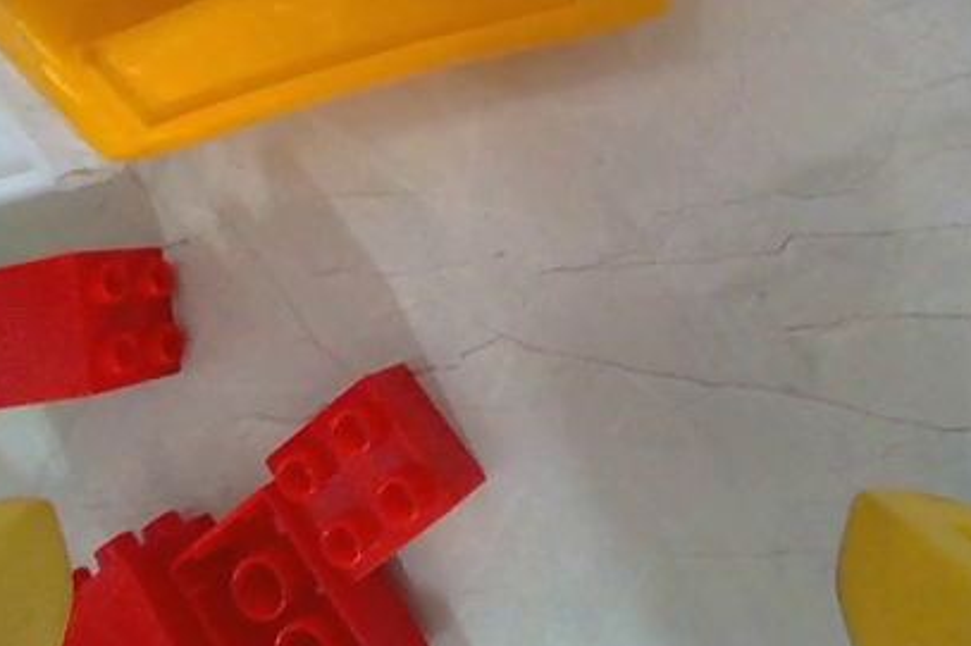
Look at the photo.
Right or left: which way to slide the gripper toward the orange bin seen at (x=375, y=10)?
left
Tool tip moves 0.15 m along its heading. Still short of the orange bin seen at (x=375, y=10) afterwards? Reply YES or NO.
NO
